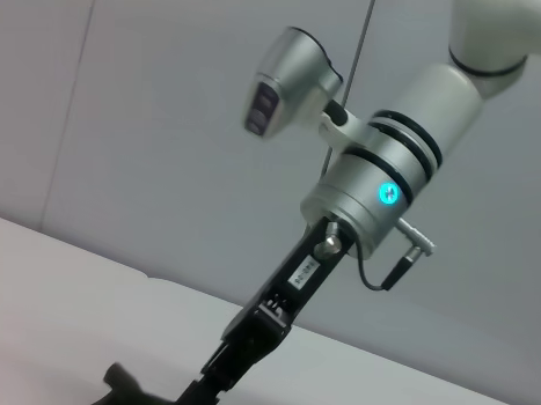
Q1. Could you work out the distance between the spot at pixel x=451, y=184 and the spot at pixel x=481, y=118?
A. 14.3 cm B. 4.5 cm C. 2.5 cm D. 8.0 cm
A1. D

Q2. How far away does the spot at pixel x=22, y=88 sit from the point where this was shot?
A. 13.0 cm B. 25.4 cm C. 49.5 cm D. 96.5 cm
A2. D

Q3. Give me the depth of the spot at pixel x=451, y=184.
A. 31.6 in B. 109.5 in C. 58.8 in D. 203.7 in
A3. A

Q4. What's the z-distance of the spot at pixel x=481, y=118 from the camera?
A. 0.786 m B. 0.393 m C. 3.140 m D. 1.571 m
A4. A

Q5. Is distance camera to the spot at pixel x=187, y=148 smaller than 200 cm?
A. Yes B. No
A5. A

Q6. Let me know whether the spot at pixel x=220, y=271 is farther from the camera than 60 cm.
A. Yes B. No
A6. A

